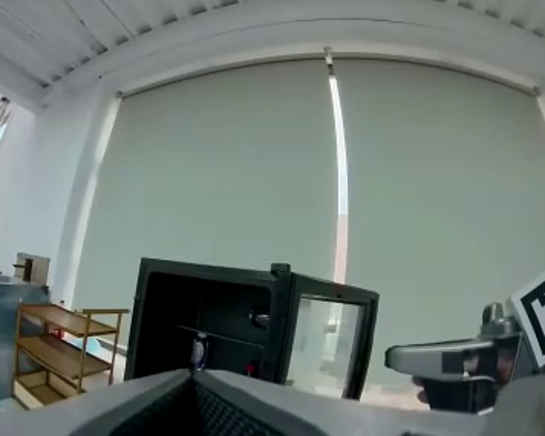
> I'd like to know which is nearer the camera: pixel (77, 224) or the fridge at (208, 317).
fridge at (208, 317)
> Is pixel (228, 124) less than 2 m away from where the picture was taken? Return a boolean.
true
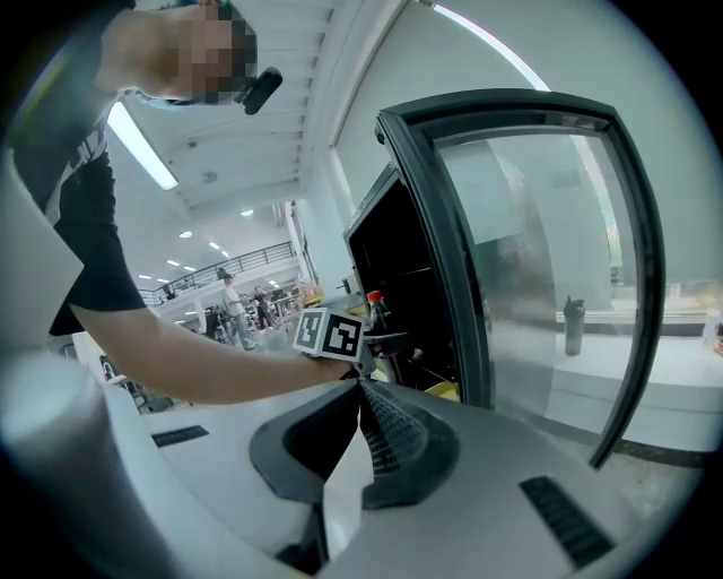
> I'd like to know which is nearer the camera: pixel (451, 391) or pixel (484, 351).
pixel (484, 351)
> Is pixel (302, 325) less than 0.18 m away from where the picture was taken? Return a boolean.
false
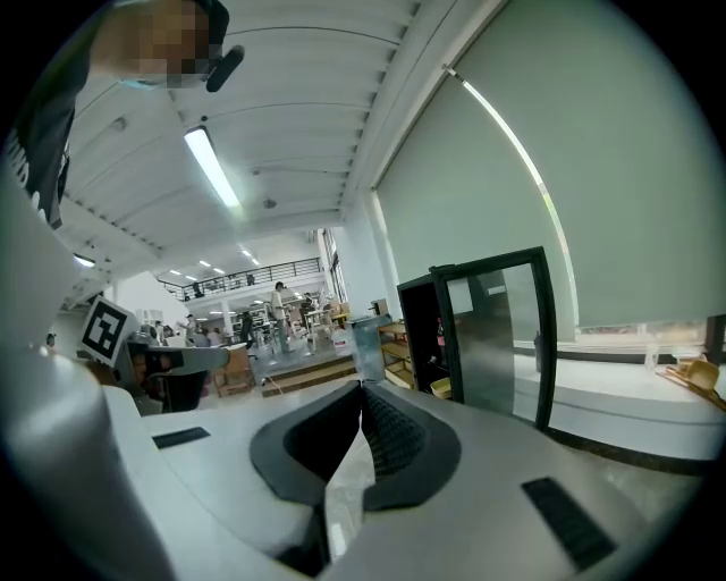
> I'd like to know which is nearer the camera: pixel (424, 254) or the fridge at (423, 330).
fridge at (423, 330)
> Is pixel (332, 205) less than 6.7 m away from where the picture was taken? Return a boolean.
true
